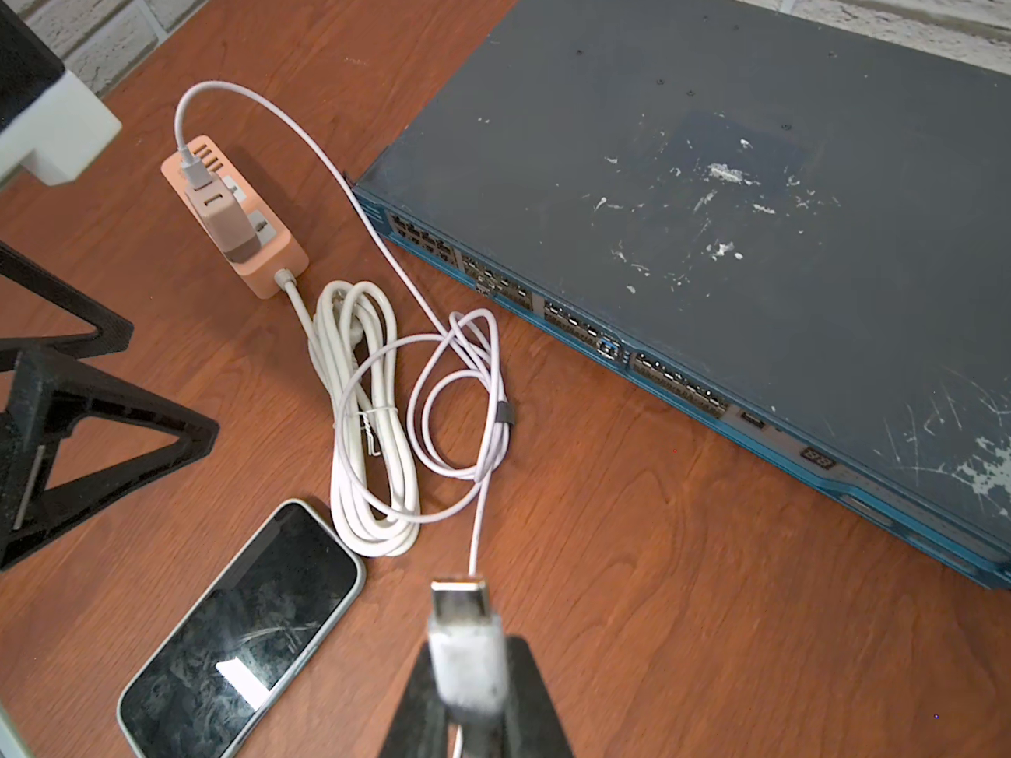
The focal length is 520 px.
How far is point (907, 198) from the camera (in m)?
0.324
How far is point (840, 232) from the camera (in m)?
0.322
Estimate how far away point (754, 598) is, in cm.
28.9
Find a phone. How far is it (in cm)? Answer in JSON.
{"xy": [204, 689], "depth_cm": 30.2}
